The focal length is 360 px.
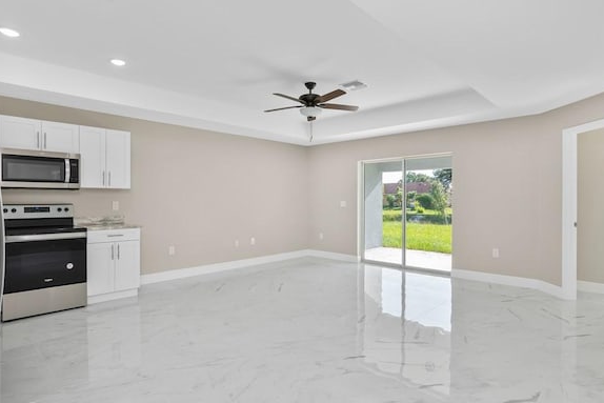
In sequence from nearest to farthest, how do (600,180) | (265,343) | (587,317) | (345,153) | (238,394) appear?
(238,394) < (265,343) < (587,317) < (600,180) < (345,153)

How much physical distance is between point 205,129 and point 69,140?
6.80 ft

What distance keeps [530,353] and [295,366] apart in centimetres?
188

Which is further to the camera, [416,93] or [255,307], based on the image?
[416,93]

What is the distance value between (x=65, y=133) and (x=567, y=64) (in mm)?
5263

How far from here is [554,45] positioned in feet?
9.37

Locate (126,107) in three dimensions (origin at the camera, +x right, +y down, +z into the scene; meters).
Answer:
(-2.20, -1.18, 4.49)

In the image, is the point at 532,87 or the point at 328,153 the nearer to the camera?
the point at 532,87

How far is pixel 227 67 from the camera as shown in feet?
12.9

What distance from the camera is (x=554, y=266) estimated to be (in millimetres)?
4663

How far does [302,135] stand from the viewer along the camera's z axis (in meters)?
6.68

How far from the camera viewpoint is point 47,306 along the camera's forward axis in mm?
3773

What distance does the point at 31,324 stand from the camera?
349 cm

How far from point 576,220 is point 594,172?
0.82 m

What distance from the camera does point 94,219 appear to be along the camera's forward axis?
465cm

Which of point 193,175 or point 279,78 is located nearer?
point 279,78

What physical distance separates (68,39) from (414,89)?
12.8ft

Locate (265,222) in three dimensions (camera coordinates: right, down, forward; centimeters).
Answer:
(-70, 40, 689)

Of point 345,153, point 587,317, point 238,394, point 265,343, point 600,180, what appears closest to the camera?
point 238,394

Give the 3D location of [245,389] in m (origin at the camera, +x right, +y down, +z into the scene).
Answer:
(-0.36, 1.21, 2.32)

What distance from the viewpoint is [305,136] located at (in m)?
6.72

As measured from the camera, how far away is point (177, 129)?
5535mm

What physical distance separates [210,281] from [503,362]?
3864 mm
